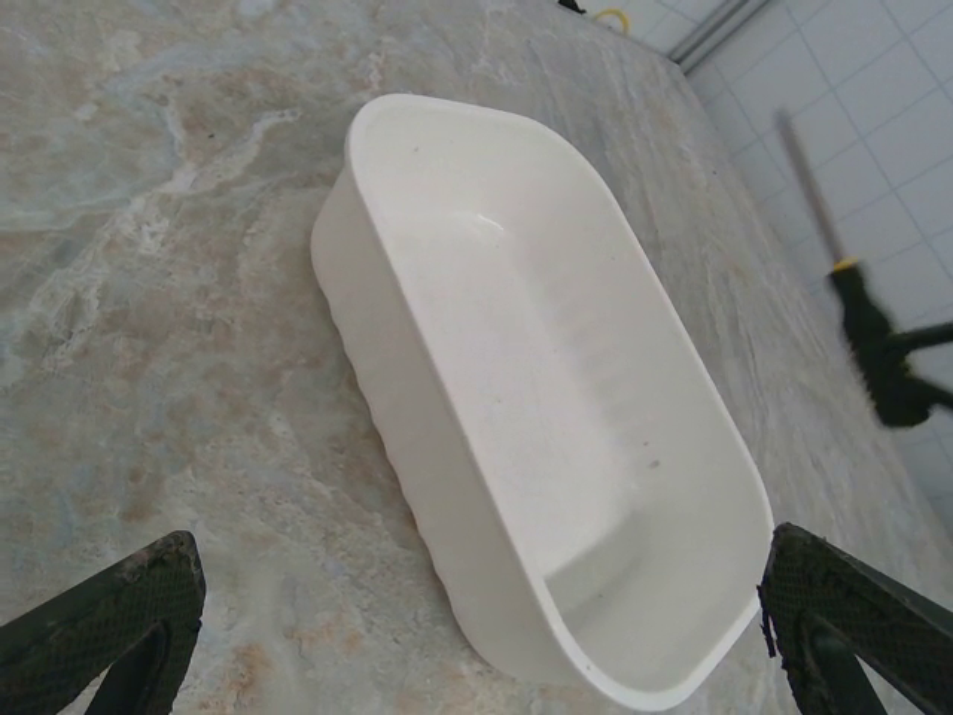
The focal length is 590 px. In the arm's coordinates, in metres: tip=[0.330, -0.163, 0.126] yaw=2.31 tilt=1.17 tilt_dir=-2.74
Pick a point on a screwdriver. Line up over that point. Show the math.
Screwdriver: pixel (904, 398)
Spot straight below the gripper: (237, 640)
Error right in the image ≈ 0.278 m
Error up in the image ≈ 0.120 m
Image right, in the arm's axes = (cos(yaw), sin(yaw)) = (cos(2.31), sin(2.31)) = (-0.674, 0.739)
Image up, in the arm's axes = (-sin(yaw), cos(yaw)) = (-0.739, -0.674)
Move = error right × image right + error up × image up = 0.278 × (-0.674, 0.739) + 0.120 × (-0.739, -0.674) = (-0.276, 0.125) m
Goal = tip + move = (0.330, -0.163) + (-0.276, 0.125) = (0.054, -0.038) m
Length of the move = √((-0.276)² + 0.125²) = 0.303 m
Lined up before the move (within 0.02 m)? 0.303 ≥ 0.02, so no
